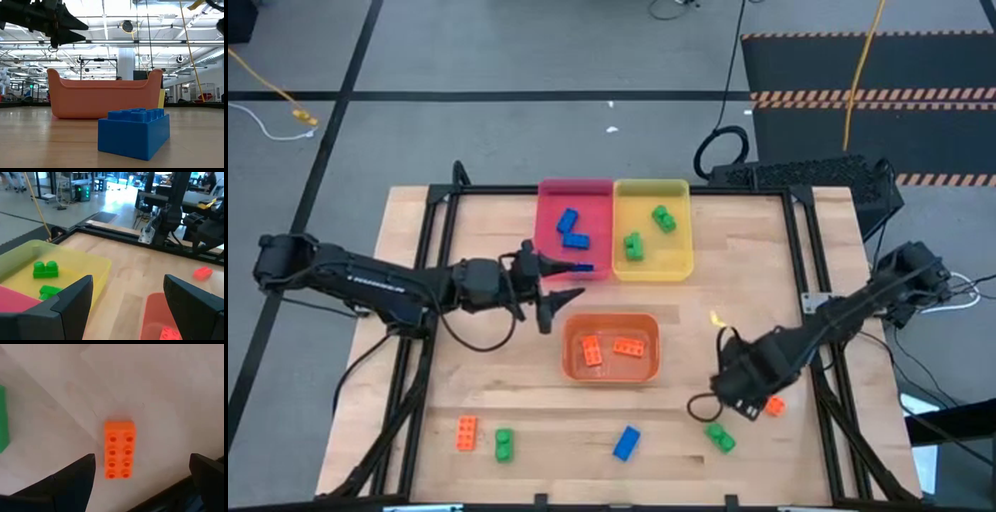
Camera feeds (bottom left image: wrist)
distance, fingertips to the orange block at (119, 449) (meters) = 0.069
